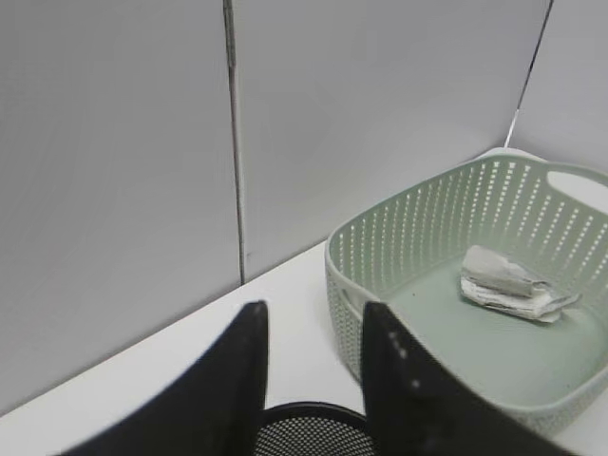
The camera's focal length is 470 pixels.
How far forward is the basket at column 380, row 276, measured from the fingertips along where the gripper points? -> I'd say 8.2 inches.
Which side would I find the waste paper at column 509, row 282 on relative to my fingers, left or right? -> Easy: right.
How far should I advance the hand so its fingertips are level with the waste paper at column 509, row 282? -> About 8.1 inches along the axis.
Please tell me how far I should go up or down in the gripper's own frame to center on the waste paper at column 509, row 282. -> Move the gripper 3.9 inches down.
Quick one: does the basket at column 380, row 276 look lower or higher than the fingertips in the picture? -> The basket at column 380, row 276 is higher in the picture.
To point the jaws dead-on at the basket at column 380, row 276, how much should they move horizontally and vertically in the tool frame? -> You'd move 2.1 inches right and 3.7 inches down.
